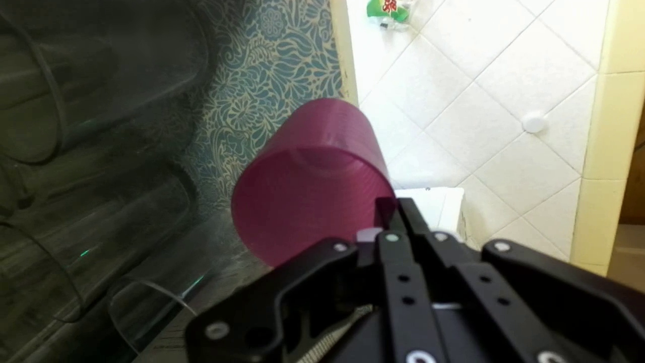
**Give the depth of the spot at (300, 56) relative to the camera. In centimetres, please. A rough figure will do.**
26 cm.

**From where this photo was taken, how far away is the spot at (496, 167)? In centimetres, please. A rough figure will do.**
59 cm.

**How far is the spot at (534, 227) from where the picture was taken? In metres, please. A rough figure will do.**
0.61 m.

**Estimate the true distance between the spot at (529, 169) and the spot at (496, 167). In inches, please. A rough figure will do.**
2 in.

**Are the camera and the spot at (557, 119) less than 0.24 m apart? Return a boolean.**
False

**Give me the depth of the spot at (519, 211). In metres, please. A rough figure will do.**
0.61 m.

